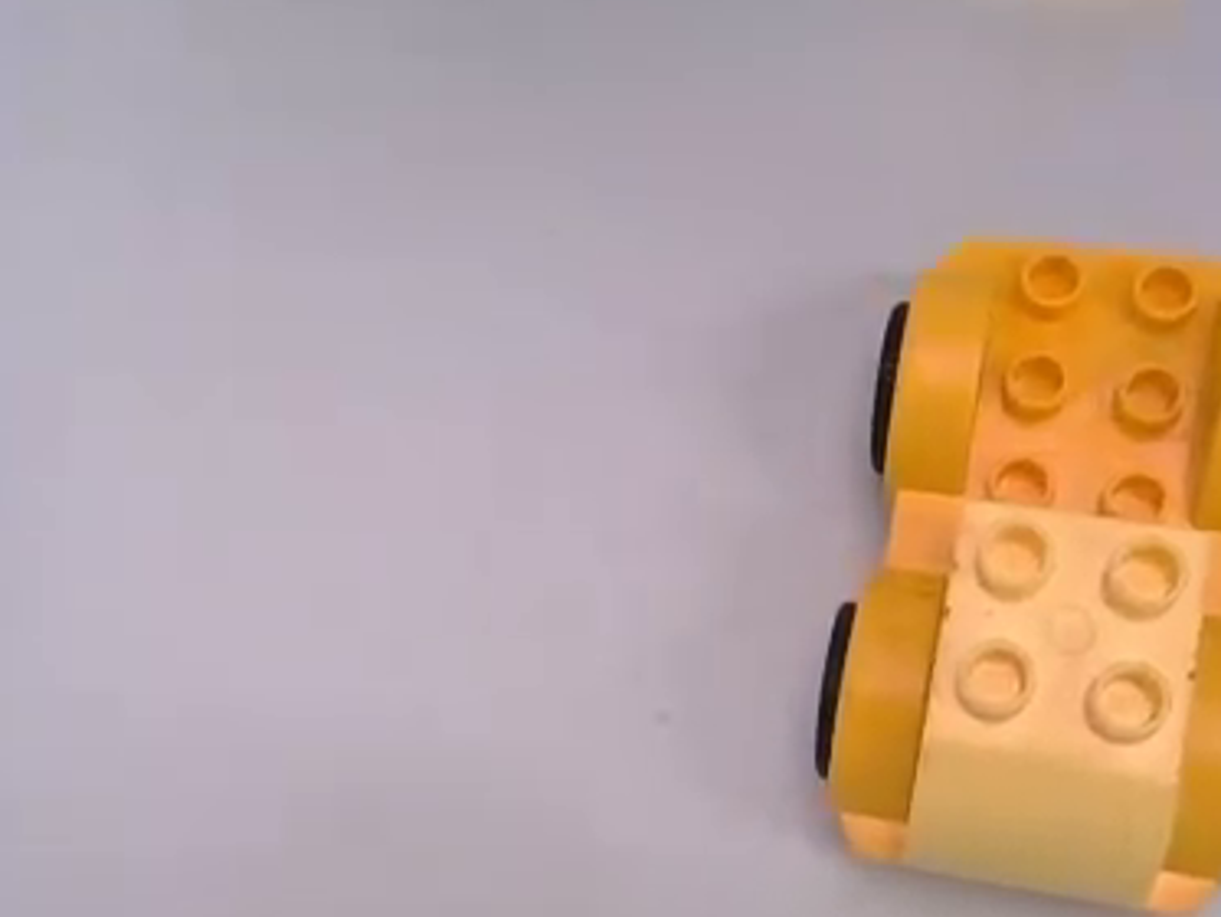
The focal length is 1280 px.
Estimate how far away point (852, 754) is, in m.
0.17
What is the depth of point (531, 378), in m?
0.22
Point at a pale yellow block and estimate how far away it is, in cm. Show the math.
Position in the image: (1075, 610)
Edge pixels: (1030, 886), (1091, 518)
Size in pixels = sqrt((1091 - 1030)**2 + (886 - 518)**2) = 373 px
Physical size ~ 4.8 cm
Depth = focal length * physical size / size in pixels = 1280 * 4.8 / 373 = 16.5 cm
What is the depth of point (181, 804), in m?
0.22
